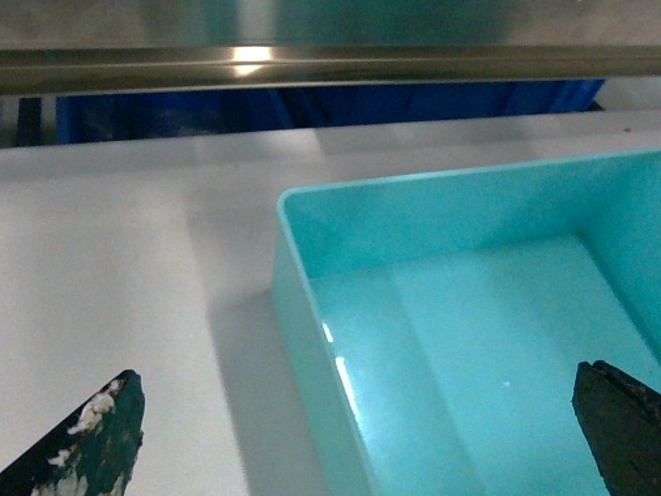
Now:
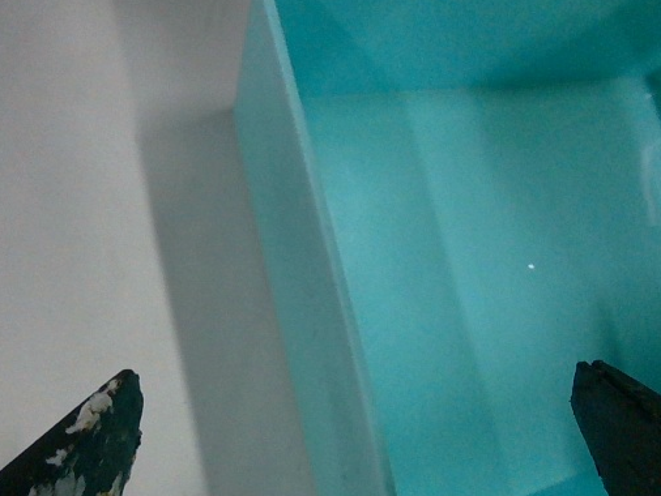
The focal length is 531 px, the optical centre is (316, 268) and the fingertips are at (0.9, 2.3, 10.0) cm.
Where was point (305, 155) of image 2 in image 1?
[315, 315]
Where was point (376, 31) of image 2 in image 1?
[362, 235]
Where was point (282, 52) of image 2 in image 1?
[297, 256]
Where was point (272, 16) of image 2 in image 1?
[289, 237]
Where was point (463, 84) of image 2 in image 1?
[433, 254]
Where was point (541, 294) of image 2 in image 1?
[518, 406]
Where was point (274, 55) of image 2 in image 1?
[292, 258]
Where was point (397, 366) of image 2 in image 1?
[407, 470]
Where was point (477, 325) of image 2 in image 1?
[468, 434]
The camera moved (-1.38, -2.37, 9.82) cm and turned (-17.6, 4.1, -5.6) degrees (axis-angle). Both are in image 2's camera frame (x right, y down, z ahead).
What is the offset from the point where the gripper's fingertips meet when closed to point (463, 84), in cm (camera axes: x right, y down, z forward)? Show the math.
Match in image 1: (433, 254)
Lens distortion: small
Corrected for the turn = (433, 254) rotated by (17.6, -4.1, 5.6) degrees = (408, 96)
Parallax in x = 408 - 463 = -55 px
Pixels from centre = 408 - 316 = 92 px
Depth = (focal length * move right - pixels from centre * move ahead) / parallax = (531 * (-1.38) - 92 * 9.82) / (-55) = (-732.78 - 903.44) / (-55) = -1636.22 / (-55) = 29.7 cm
Right of the camera ~ 8.3 cm
Down from the camera ~ -10.5 cm
From the fingertips = (right, down, depth) - fingertips = (8.3, -10.5, 29.7) - (0.9, 2.3, 10.0) = (7.4, -12.8, 19.7) cm
Would the fingertips close on that exact spot? no
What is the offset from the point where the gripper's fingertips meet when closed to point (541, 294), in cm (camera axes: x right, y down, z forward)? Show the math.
Match in image 1: (518, 406)
Lens distortion: small
Corrected for the turn = (518, 406) rotated by (17.6, -4.1, 5.6) degrees = (463, 255)
Parallax in x = 463 - 541 = -78 px
Pixels from centre = 463 - 316 = 147 px
Depth = (focal length * move right - pixels from centre * move ahead) / parallax = (531 * (-1.38) - 147 * 9.82) / (-78) = (-732.78 - 1443.54) / (-78) = -2176.32 / (-78) = 27.9 cm
Right of the camera = (x - centre x) * depth / focal length = (541 - 316) * 27.9 / 531 = 11.8 cm
Down from the camera = (y - centre y) * depth / focal length = (294 - 268) * 27.9 / 531 = 1.4 cm
From the fingertips = (right, down, depth) - fingertips = (11.8, 1.4, 27.9) - (0.9, 2.3, 10.0) = (10.9, -0.9, 17.9) cm
Would the fingertips close on that exact spot? no
